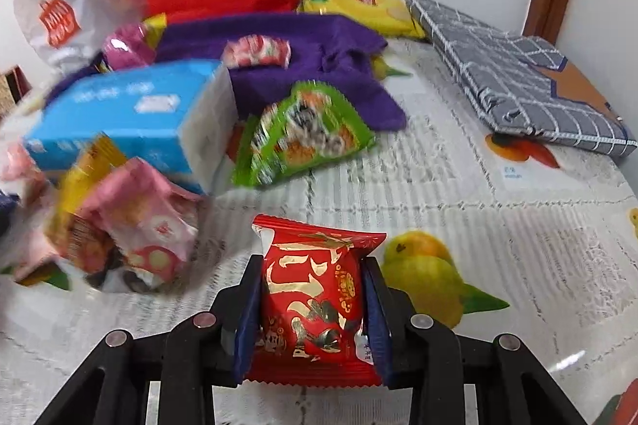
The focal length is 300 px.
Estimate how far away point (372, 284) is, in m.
0.095
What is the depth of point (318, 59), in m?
0.290
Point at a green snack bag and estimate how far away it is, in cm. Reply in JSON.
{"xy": [313, 128], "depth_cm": 17.1}
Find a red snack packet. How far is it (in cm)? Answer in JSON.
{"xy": [313, 341], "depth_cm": 8.5}
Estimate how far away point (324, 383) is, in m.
0.082
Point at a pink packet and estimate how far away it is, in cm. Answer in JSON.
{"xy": [149, 216], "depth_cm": 11.2}
